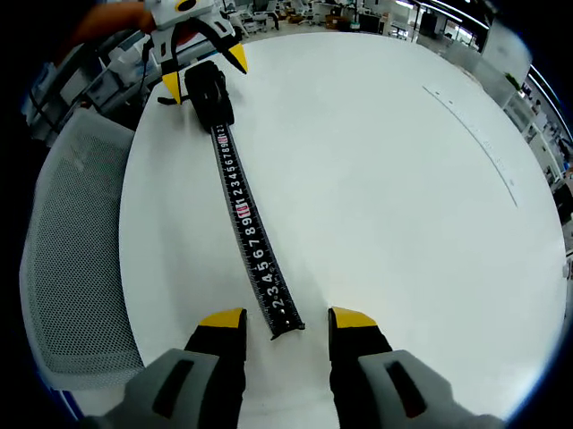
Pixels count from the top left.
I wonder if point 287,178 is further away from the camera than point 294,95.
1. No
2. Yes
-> 1.
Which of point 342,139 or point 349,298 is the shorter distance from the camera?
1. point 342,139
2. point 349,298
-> 2.
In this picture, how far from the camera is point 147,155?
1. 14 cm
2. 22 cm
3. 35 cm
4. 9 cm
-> 2.
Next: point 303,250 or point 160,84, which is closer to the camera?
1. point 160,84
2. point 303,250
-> 2.
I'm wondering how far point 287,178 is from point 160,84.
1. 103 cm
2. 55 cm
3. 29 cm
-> 2.
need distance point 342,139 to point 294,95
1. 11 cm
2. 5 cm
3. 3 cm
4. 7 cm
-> 1.
